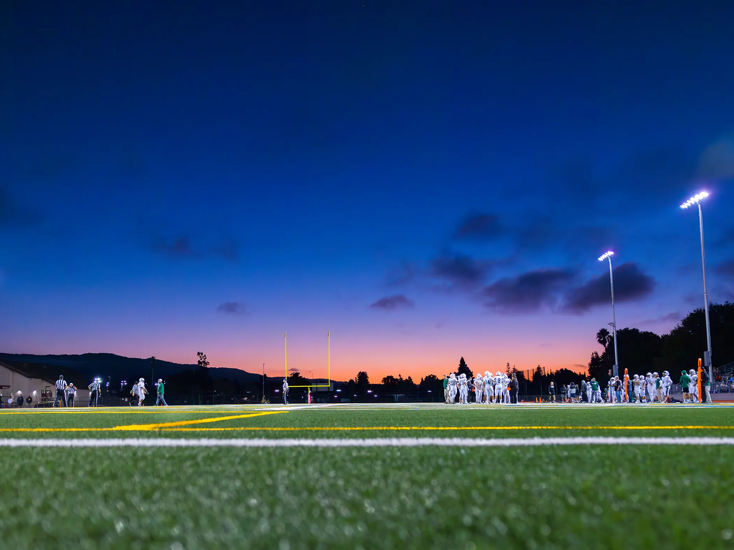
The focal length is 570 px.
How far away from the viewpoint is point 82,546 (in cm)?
124

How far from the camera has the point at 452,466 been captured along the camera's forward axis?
8.04ft

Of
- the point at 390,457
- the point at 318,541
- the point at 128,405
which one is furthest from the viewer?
the point at 128,405

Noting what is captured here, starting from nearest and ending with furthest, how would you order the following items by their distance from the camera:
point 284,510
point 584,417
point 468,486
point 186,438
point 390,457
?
point 284,510 < point 468,486 < point 390,457 < point 186,438 < point 584,417

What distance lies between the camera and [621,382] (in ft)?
122

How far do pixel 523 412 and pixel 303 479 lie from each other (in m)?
8.57

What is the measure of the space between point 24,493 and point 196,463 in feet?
2.68

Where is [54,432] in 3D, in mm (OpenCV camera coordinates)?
(-2754, 1389, 4971)

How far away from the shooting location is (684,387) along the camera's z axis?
919 inches

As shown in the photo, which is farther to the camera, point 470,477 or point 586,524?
point 470,477

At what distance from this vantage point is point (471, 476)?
217cm

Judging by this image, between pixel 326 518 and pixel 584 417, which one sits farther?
pixel 584 417

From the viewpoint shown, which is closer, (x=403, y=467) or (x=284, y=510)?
(x=284, y=510)

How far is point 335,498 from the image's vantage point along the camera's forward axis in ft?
5.78

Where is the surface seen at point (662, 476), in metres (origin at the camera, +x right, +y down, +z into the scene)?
(1.08, 0.74, 2.14)

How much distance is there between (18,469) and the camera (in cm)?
247

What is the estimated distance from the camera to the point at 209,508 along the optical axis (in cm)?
161

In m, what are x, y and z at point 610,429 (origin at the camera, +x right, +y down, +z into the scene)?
(2.00, 1.27, 4.78)

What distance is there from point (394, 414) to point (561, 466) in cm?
632

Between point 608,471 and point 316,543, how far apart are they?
1.48m

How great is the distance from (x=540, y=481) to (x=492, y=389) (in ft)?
101

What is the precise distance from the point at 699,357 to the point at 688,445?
239 ft

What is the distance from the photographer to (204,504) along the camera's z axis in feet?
5.52
